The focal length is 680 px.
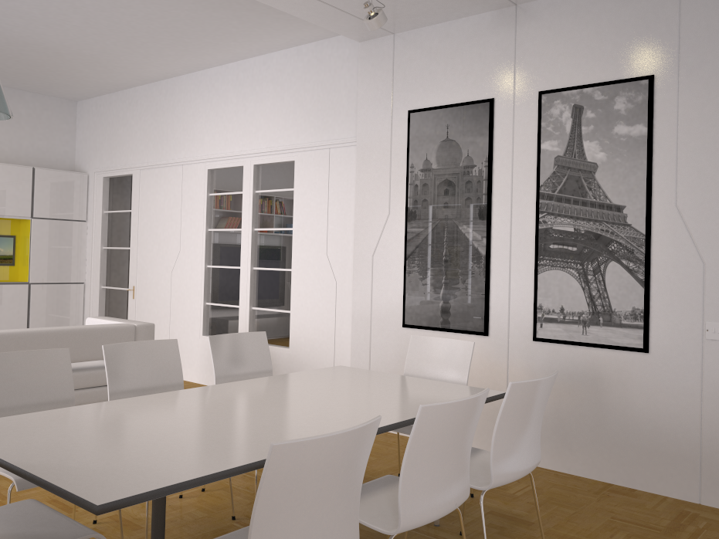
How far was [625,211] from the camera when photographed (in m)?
4.47

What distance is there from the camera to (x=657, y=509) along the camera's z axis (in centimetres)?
410

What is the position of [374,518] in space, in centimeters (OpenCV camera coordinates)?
(6, 93, 258)

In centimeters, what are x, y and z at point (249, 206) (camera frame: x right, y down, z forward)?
(-115, -65, 709)

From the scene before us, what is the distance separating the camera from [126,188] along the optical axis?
9.43m

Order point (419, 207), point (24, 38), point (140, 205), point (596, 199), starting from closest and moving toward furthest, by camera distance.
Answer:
point (596, 199), point (419, 207), point (24, 38), point (140, 205)

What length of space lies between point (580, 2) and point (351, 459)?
385 centimetres

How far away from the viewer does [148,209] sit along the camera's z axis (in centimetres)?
825

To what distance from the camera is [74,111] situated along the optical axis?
9.36m

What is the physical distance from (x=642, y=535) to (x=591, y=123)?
2.57m

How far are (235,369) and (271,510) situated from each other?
2461 millimetres

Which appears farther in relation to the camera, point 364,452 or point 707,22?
point 707,22

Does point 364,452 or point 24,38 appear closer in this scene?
point 364,452

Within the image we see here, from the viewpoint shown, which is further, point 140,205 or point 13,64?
point 140,205

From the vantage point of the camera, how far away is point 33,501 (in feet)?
8.52

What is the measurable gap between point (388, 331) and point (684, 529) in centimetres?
262

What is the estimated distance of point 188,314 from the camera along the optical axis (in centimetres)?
772

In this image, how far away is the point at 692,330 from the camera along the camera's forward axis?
4.24 m

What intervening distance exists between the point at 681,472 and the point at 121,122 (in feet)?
24.1

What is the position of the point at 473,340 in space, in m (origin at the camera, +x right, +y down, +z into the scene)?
(0.86, 0.53, 5.21)

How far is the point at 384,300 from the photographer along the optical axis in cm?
574

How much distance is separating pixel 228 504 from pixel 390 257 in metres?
2.49

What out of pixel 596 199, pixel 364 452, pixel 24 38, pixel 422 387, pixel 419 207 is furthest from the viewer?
pixel 24 38
